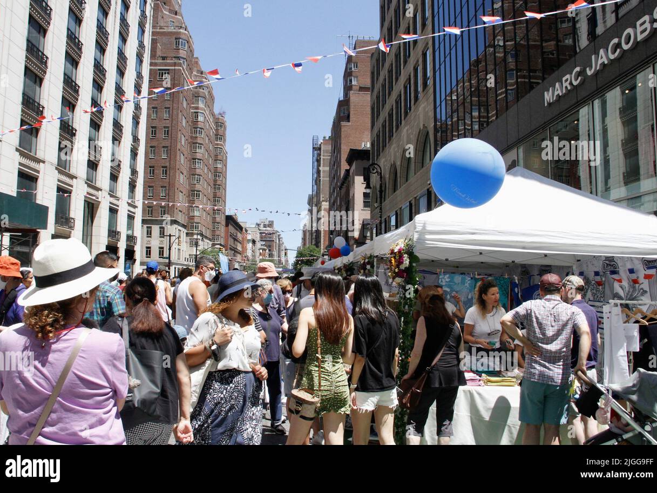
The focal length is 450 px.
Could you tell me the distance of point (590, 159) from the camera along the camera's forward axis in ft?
41.8

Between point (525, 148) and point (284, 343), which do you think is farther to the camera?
point (525, 148)

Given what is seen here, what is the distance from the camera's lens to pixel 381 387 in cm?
437

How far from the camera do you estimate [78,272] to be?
8.00 feet

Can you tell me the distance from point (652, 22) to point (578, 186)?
4500mm

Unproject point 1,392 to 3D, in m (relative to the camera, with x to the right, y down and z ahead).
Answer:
(-1.66, 0.74, 2.32)

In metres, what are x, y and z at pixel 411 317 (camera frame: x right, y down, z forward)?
(1.02, 0.88, 5.58)

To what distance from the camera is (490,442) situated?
5102mm

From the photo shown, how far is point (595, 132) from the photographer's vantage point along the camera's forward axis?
12.4m

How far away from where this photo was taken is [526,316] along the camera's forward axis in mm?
4617

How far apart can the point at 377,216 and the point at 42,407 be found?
132 ft

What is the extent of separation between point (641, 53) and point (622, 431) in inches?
399

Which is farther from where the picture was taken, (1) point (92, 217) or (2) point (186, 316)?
(1) point (92, 217)

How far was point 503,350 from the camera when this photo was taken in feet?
19.9

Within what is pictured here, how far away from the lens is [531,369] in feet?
14.8

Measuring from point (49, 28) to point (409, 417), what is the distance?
31.0 m

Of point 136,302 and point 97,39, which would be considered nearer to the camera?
point 136,302

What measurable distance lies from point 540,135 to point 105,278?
15600 millimetres

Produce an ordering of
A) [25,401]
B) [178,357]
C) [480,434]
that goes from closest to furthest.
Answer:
[25,401] < [178,357] < [480,434]

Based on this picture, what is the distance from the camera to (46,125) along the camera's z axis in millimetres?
26596

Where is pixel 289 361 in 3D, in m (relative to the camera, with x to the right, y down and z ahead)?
(-0.56, 1.62, 6.42)

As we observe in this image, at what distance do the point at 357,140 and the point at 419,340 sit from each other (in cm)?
7230

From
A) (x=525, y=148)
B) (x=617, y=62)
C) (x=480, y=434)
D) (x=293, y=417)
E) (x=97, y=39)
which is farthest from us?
(x=97, y=39)
